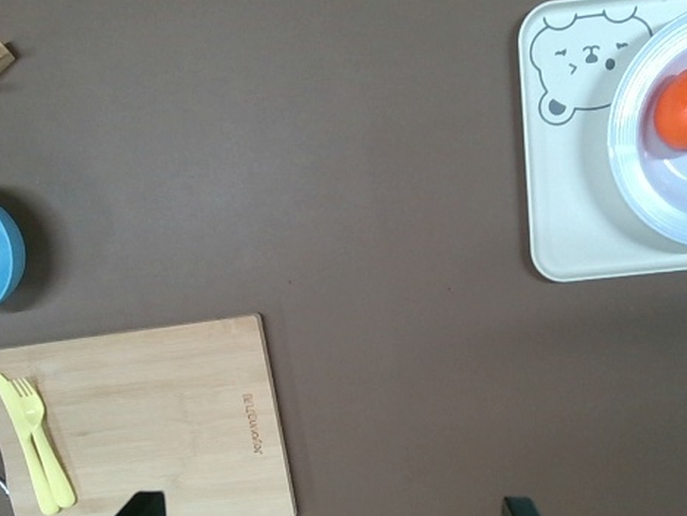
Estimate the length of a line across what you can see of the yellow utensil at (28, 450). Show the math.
True span ≈ 17.0 cm
Endpoints: (0, 373), (52, 514)
Span in the image = √((52 - 0)² + (514 - 373)²) = 150 px
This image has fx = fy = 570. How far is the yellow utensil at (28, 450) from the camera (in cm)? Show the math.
Depth = focal length · true span / span in the image = 570 · 17.0 / 150 = 64.6 cm
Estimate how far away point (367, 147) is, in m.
0.572
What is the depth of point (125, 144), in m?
0.585
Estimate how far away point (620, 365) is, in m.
0.597
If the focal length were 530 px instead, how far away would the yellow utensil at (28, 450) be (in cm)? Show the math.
Depth = focal length · true span / span in the image = 530 · 17.0 / 150 = 60.1 cm
